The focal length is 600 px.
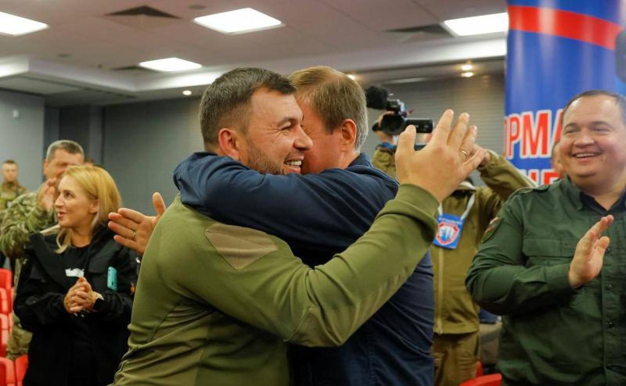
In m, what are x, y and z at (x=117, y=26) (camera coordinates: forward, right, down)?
(7.21, -2.35, -2.00)

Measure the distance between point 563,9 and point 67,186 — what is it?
2.84 meters

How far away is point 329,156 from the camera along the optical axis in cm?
135

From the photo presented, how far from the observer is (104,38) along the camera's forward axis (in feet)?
25.5

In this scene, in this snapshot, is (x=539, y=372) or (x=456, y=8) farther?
(x=456, y=8)

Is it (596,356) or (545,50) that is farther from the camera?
(545,50)

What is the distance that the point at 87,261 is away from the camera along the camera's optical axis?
2.62 metres

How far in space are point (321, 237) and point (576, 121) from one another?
107 centimetres

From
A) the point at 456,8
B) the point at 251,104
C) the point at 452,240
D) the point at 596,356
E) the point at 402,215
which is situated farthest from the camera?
the point at 456,8

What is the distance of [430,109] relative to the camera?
29.7 feet

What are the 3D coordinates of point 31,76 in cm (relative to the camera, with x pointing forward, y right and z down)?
(955, -447, -185)

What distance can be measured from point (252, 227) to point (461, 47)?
7365 mm

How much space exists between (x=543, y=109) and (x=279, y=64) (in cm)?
609

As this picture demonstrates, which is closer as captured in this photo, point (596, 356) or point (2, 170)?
point (596, 356)

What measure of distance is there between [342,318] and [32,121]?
11.7m

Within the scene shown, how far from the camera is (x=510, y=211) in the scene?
5.97 feet

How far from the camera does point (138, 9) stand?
6496mm

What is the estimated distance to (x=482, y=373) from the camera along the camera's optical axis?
3330mm

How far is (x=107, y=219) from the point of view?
8.99 ft

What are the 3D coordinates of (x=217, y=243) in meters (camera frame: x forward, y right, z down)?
(1.02, -0.16, 0.09)

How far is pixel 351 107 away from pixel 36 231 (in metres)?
2.69

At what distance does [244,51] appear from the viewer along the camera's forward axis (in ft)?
28.0

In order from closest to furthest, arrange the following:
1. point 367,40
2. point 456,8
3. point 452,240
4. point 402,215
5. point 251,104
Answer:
point 402,215 < point 251,104 < point 452,240 < point 456,8 < point 367,40
